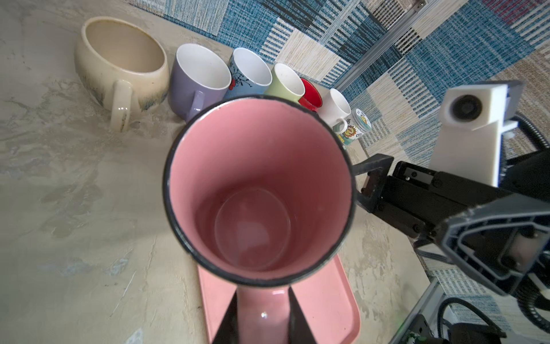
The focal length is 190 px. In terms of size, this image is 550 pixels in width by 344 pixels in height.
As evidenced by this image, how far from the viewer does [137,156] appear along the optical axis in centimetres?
26.8

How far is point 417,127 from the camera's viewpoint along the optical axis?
0.646 m

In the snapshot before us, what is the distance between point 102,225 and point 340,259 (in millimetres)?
408

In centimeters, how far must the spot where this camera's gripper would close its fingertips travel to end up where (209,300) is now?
18.9

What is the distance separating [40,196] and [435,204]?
1.302ft

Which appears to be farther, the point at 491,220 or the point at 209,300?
the point at 209,300

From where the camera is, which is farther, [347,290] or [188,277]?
[347,290]

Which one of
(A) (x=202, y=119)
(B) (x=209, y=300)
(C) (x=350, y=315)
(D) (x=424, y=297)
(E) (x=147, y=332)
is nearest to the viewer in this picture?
(A) (x=202, y=119)

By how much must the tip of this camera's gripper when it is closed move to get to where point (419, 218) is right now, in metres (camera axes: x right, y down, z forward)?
(0.158, -0.001, 0.099)

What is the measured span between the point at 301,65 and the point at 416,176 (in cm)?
61.6

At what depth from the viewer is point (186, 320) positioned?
0.220 metres

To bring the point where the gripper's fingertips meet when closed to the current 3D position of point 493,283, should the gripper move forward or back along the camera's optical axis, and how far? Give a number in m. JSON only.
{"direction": "forward", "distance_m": 0.034}

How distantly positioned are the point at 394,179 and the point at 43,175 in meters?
0.390

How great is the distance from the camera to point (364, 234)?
0.489 m

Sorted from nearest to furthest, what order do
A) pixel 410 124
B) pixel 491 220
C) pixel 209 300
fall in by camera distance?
pixel 491 220 < pixel 209 300 < pixel 410 124

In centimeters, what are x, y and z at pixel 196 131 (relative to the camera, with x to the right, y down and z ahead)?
(-3.2, -1.5, 9.2)

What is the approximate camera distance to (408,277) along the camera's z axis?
20.33 inches

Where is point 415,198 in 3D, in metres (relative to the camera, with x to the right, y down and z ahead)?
(0.159, 0.032, 0.201)

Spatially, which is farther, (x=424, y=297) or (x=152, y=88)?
(x=424, y=297)

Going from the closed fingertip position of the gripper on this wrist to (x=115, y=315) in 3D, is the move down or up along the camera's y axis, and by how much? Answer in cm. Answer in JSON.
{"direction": "down", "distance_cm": 8.8}

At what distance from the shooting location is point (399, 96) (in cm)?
68.7

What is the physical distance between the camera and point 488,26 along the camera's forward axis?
0.522 m

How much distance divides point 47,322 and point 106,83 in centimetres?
22.2

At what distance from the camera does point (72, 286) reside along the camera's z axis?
0.184 meters

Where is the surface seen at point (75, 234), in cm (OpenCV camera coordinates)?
(-19.6, 6.7, 20.0)

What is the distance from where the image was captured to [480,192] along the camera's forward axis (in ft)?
0.514

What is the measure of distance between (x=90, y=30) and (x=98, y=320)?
0.948ft
